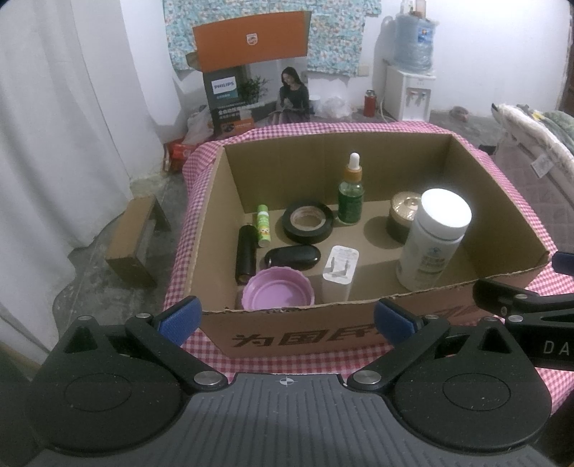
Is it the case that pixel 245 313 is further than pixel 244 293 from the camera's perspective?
No

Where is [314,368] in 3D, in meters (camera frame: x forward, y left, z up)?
(0.230, -0.026, -0.123)

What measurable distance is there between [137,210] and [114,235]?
134 mm

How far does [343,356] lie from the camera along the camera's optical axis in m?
0.236

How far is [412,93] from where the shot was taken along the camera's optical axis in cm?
145.5

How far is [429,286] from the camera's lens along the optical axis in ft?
0.833

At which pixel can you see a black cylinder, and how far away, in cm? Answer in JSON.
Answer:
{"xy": [246, 259], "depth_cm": 30.2}

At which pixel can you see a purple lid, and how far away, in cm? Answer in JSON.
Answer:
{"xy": [276, 291], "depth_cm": 28.4}

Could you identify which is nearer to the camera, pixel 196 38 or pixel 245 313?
pixel 245 313

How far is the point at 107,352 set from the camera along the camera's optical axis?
0.200 feet

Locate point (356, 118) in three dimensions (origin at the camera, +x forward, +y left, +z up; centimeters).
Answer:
(161.9, -46.2, 79.1)

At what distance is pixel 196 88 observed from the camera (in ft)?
5.043

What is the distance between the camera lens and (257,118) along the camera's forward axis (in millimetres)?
1109

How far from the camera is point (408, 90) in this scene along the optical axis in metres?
1.438

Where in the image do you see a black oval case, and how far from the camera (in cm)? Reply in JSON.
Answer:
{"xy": [292, 257], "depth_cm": 30.3}

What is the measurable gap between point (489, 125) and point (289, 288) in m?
2.370

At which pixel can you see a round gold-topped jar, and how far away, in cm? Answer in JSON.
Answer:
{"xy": [401, 215], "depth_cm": 29.3}

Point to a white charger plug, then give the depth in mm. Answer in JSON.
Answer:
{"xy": [339, 272], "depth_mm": 244}

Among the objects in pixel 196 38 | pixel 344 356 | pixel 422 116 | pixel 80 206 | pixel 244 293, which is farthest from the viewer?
pixel 422 116

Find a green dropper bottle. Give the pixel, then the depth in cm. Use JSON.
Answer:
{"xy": [351, 194], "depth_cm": 31.3}

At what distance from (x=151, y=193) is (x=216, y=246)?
121.5cm

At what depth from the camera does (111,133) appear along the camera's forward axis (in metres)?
1.123

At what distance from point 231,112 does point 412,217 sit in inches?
39.60
